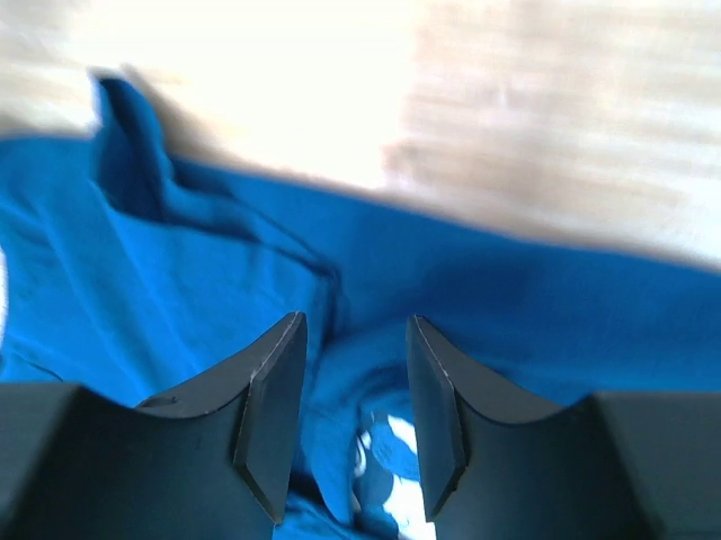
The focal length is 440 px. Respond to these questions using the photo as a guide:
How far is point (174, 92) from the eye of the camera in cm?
18.2

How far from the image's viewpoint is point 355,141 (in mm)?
153

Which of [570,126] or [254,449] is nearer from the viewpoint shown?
[254,449]

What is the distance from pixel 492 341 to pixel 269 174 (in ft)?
0.337

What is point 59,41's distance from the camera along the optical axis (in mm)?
203

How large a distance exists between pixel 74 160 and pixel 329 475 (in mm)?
184

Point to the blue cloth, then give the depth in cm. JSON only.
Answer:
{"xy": [203, 281], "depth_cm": 18.1}

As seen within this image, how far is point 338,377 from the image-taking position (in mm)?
169

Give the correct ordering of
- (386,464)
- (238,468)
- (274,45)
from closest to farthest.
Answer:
(238,468)
(274,45)
(386,464)

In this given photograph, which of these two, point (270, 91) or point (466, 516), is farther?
point (270, 91)

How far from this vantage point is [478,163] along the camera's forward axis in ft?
0.450

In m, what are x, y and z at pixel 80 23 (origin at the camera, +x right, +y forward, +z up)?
(-0.125, 0.194, 0.110)

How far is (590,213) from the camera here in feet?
0.416

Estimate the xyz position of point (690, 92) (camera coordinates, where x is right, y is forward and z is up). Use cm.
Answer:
(8.3, 11.1, 4.5)

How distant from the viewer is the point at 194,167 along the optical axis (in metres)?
0.181

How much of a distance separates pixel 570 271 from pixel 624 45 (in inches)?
2.41

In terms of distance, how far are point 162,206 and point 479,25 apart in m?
0.141

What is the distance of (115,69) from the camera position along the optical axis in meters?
0.192
